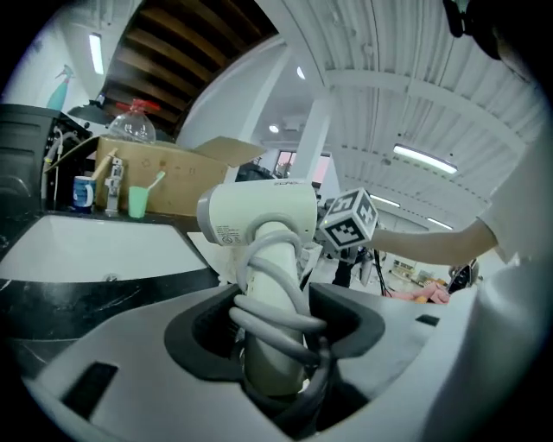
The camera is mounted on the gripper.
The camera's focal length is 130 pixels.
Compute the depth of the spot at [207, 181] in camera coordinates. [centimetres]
54.9 centimetres
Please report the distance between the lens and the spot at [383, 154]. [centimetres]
226.2 centimetres
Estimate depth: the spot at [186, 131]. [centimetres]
152.5 centimetres
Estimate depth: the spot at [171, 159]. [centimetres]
38.7 centimetres
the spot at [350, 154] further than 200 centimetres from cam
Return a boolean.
True
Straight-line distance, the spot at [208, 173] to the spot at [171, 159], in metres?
0.170 metres
